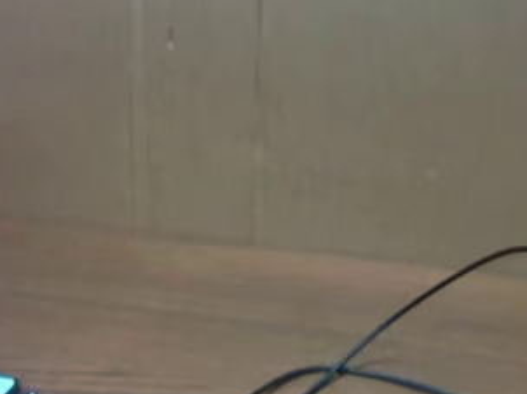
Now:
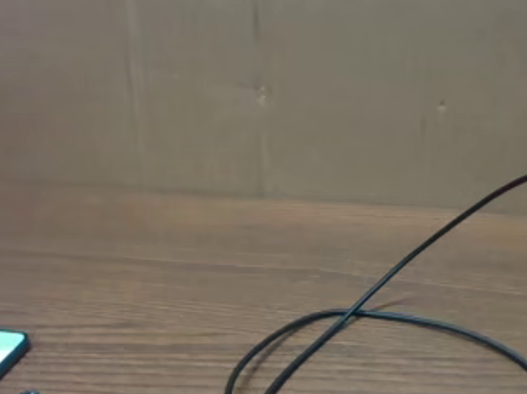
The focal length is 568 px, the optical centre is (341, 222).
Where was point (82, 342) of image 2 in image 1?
[72, 390]
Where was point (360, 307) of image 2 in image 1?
[345, 364]
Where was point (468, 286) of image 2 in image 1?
[449, 347]
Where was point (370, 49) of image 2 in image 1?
[365, 112]
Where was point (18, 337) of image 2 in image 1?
[8, 382]
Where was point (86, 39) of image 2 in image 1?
[92, 86]
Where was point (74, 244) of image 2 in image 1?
[67, 287]
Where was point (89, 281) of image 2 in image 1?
[81, 326]
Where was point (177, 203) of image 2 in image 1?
[170, 248]
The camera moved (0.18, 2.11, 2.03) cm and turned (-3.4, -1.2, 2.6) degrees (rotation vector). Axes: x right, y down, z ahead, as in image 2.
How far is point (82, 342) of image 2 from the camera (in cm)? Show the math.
Same point in image 1: (72, 390)
Lens distortion: small
Corrected for the turn = (72, 390) rotated by (3.4, 1.2, -2.6) degrees = (97, 364)
Parallax in y = 364 - 342 = 22 px
Pixels from centre = 364 - 222 = 142 px
Depth = (focal length · move down - pixels from centre · move ahead) / parallax = (568 · 2.11 - 142 · 2.03) / 22 = (1198.48 - 288.26) / 22 = 910.22 / 22 = 41.4 cm
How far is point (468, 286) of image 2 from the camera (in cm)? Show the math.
Same point in image 1: (449, 347)
Lens distortion: small
Corrected for the turn = (449, 347) rotated by (3.4, 1.2, -2.6) degrees = (465, 307)
Parallax in y = 307 - 286 = 21 px
Pixels from centre = 307 - 222 = 85 px
Depth = (focal length · move down - pixels from centre · move ahead) / parallax = (568 · 2.11 - 85 · 2.03) / 21 = (1198.48 - 172.55) / 21 = 1025.93 / 21 = 48.9 cm
